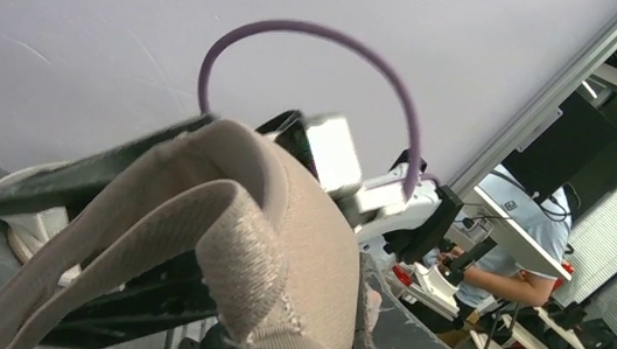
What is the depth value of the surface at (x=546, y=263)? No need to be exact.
approximately 1.09 meters
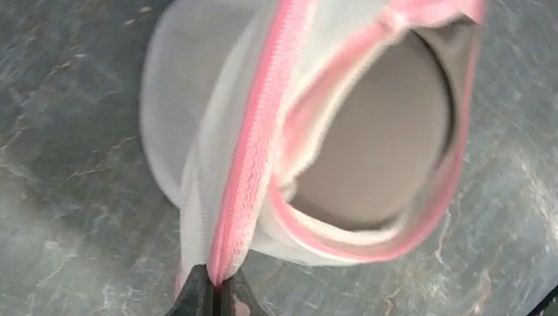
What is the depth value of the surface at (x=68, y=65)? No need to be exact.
approximately 0.26 meters
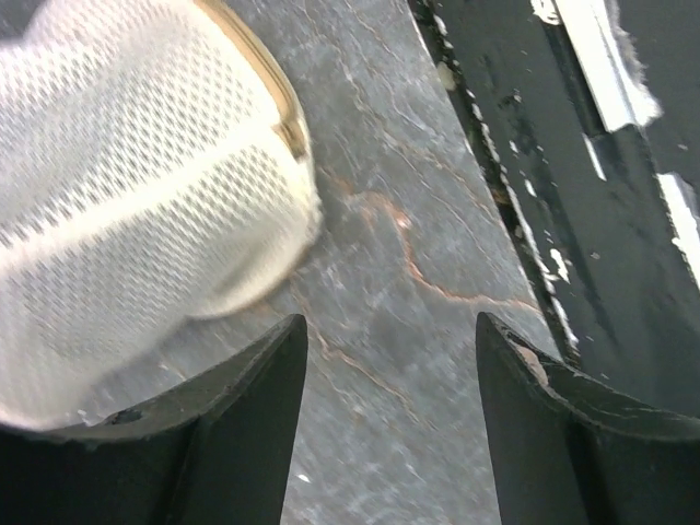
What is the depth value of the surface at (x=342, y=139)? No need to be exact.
approximately 0.23 meters
